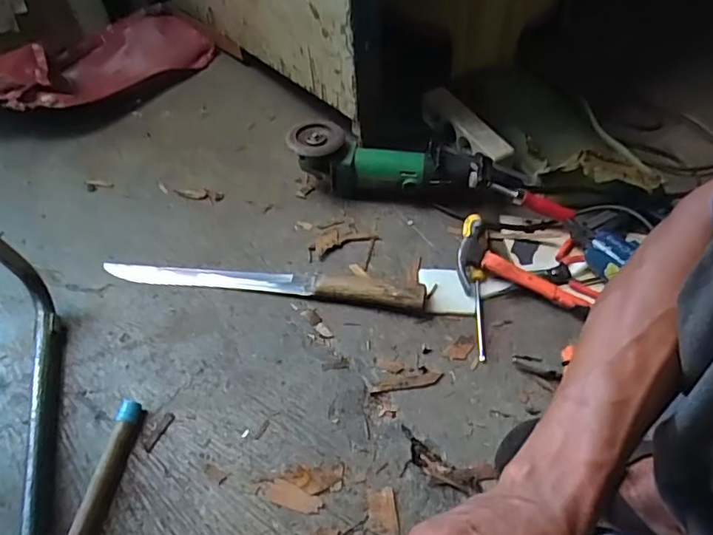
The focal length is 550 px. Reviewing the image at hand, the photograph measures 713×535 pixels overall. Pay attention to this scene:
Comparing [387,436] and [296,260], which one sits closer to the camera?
[387,436]

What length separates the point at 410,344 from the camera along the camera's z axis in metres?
0.665

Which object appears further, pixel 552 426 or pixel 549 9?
pixel 549 9

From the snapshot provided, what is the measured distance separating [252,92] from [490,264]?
21.33 inches

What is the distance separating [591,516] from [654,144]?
785 millimetres

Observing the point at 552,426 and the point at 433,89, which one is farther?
the point at 433,89

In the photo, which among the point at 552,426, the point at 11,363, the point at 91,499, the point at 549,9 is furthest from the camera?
the point at 549,9

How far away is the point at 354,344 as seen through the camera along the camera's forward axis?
66.7cm

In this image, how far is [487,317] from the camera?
69.5cm

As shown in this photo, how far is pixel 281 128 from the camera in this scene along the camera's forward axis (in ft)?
2.969

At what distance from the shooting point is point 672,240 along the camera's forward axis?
35.9cm

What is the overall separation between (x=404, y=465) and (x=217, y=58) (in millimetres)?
813

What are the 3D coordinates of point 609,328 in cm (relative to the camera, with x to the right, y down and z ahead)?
(16.6, 4.0, 35.8)

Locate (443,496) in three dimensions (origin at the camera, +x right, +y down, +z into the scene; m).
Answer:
(0.089, 0.236, 0.560)

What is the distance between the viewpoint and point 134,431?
22.94 inches

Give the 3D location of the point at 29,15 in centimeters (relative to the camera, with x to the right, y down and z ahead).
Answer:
(-64.8, -49.9, 108.1)

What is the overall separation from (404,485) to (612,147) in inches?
24.38

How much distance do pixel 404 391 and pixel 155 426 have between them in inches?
11.02

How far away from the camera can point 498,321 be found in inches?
27.23

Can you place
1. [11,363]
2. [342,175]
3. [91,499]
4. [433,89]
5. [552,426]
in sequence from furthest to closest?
[433,89] > [342,175] > [11,363] > [91,499] > [552,426]

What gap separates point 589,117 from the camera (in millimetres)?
895

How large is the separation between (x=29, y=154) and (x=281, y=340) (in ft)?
1.820

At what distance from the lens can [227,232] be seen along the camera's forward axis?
0.776m
